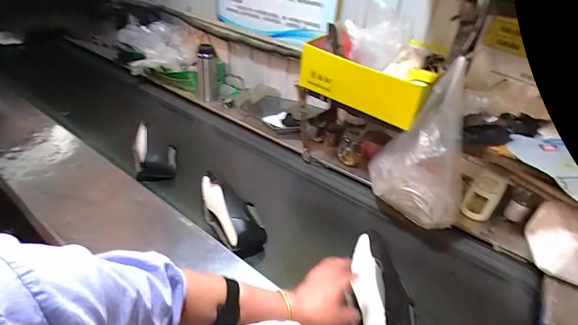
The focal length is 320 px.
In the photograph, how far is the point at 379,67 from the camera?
0.859 meters

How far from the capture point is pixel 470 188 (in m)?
0.911

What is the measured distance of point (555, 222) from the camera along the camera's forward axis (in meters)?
0.809

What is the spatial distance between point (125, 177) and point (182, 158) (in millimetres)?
558

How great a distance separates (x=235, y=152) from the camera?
4.238ft

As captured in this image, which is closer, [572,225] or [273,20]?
[572,225]

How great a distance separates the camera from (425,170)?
2.497 feet

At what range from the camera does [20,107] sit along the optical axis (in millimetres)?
1189

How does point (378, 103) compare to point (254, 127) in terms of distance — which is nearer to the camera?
point (378, 103)

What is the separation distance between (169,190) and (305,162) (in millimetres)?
467

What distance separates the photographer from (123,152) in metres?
1.078

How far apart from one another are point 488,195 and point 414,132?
1.014ft

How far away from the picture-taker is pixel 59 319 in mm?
185

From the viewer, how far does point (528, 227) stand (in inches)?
34.45

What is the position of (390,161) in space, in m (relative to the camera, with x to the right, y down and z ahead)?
(0.278, -0.002, 0.885)

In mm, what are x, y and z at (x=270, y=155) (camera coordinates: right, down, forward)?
(-70, -26, 1244)

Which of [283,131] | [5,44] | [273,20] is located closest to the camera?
[283,131]

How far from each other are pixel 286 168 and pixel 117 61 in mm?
1061

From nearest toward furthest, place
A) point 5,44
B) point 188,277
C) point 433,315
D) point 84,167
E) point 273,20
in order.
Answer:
point 188,277 → point 433,315 → point 84,167 → point 273,20 → point 5,44

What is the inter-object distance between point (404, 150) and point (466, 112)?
0.176 metres

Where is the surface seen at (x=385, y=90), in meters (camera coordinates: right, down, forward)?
(0.270, -0.201, 0.895)

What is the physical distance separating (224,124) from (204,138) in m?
0.110

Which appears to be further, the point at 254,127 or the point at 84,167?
the point at 254,127
